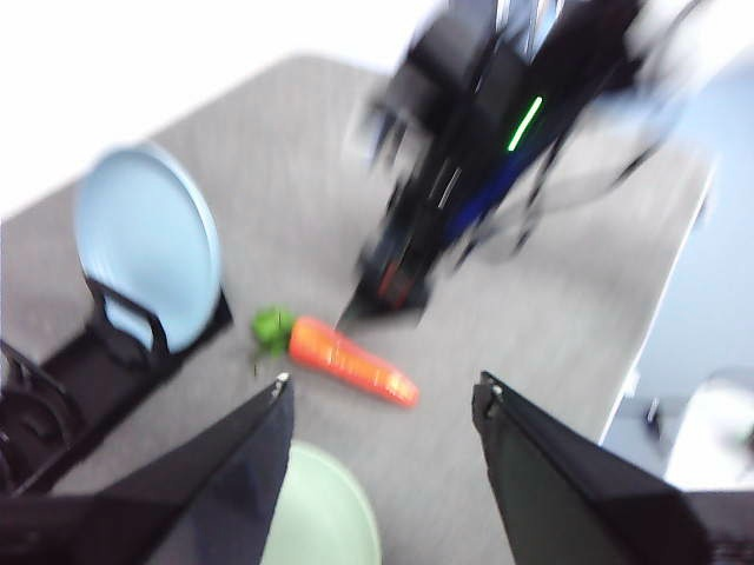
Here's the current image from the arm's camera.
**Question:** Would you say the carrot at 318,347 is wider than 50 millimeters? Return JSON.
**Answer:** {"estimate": false}

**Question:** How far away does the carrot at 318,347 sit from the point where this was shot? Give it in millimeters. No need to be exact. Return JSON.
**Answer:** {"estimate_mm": 522}

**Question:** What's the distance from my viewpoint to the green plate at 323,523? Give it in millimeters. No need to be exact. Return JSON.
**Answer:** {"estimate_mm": 436}

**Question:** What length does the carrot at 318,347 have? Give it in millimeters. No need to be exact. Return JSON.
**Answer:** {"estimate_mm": 180}

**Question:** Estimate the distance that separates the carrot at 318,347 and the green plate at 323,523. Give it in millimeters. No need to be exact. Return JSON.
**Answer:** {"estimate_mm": 158}

